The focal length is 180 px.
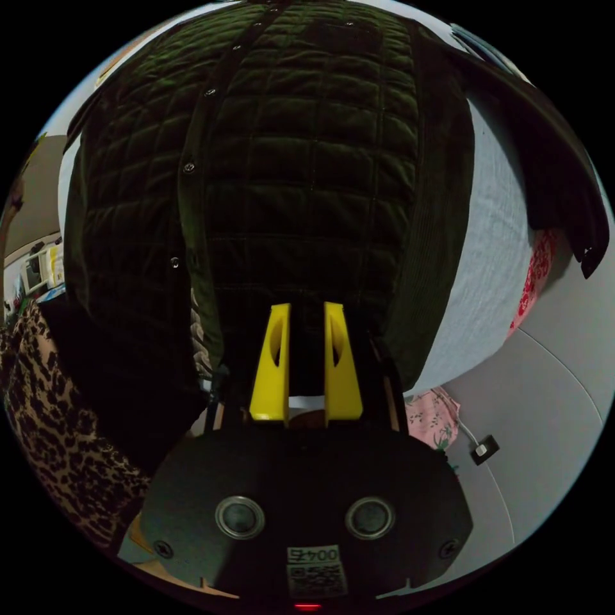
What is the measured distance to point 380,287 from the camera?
18.7 centimetres

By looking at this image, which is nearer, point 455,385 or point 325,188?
point 325,188

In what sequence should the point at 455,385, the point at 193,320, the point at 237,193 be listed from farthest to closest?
the point at 455,385 > the point at 193,320 > the point at 237,193

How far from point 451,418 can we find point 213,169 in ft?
3.916

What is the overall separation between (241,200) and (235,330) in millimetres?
141

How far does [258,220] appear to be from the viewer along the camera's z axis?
0.500 feet

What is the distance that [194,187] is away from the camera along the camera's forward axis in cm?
13.1

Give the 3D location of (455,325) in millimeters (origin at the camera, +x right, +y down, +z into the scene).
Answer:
(234, 15, 229)

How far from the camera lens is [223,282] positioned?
0.177 m

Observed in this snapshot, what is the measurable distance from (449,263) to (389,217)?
0.306 feet

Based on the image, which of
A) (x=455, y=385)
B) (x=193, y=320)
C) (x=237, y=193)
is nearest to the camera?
(x=237, y=193)

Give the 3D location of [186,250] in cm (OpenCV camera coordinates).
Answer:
(-12.8, -6.8, 15.9)

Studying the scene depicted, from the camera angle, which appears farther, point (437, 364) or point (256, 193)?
point (437, 364)

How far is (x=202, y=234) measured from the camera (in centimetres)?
15.3

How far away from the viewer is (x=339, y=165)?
0.133 metres

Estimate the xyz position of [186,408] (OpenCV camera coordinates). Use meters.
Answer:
(-0.215, 0.165, 0.253)

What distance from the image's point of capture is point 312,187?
14.2cm

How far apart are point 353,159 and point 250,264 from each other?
0.477ft

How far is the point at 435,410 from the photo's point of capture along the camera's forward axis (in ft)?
2.362

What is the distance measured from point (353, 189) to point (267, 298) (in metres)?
0.140

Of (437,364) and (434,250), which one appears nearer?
(434,250)

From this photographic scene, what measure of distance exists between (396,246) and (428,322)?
0.343 ft

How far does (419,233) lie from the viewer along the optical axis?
159 mm
